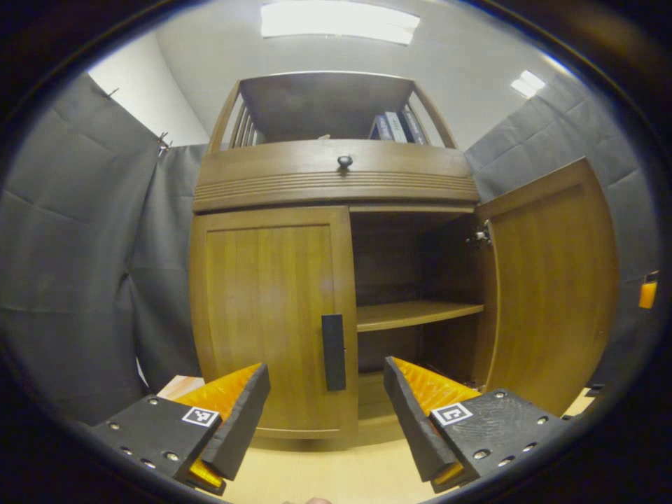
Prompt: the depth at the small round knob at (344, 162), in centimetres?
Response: 36.4cm

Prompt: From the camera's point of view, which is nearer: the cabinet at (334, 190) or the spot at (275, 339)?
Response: The spot at (275, 339)

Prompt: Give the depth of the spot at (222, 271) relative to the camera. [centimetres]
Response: 32.4cm

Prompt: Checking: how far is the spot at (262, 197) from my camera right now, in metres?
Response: 0.353m

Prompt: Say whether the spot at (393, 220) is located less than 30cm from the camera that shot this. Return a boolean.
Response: False

